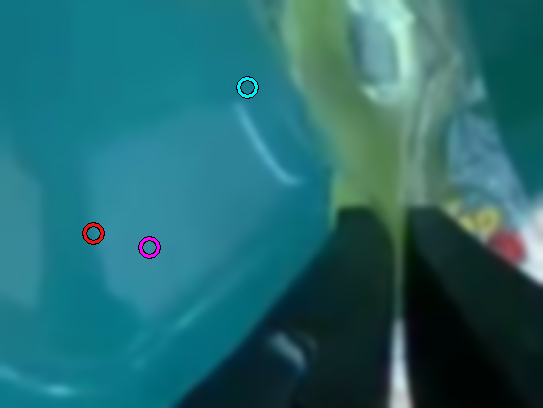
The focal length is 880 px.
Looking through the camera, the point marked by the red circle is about 20.2 cm away.
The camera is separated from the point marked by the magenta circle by 20.5 cm.
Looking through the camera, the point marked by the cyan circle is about 20.1 cm away.
